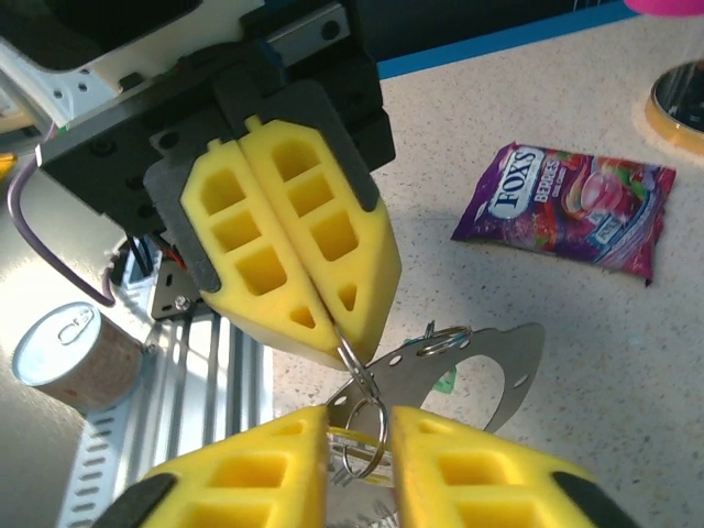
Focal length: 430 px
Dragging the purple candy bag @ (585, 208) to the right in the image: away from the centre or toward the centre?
away from the centre
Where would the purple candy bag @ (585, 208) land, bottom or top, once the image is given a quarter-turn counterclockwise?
top
